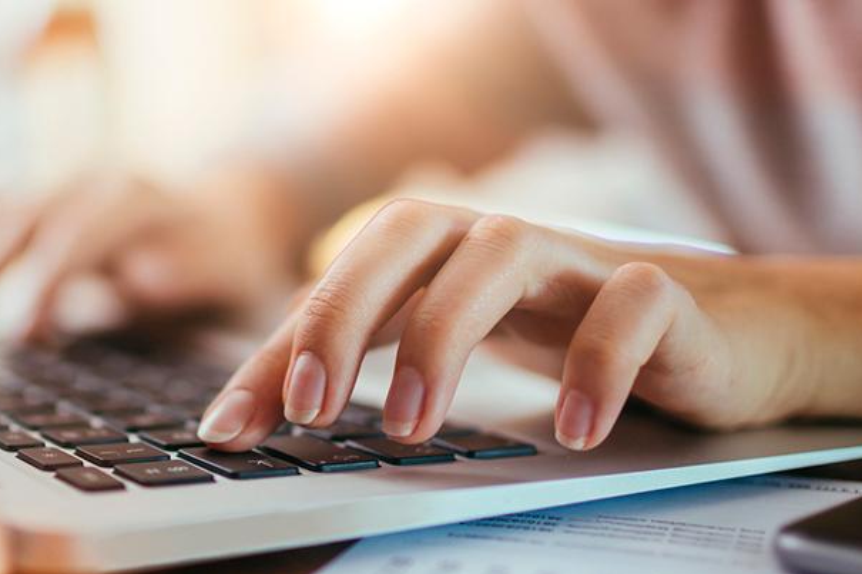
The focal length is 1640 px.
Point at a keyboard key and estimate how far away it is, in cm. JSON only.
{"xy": [238, 463], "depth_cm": 32.8}
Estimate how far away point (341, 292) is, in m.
0.344
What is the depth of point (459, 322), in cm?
33.6
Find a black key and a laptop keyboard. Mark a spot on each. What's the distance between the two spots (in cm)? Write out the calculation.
Black key: at (318, 455), depth ~ 33.8 cm
Laptop keyboard: at (161, 420), depth ~ 39.0 cm
Gap across the image ~ 3.9 cm
Depth gap = 39.0 - 33.8 = 5.2 cm
Distance = sqrt(gap across the image**2 + depth gap**2) = sqrt(3.9**2 + 5.2**2) = 6.5 cm
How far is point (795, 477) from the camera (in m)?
0.370
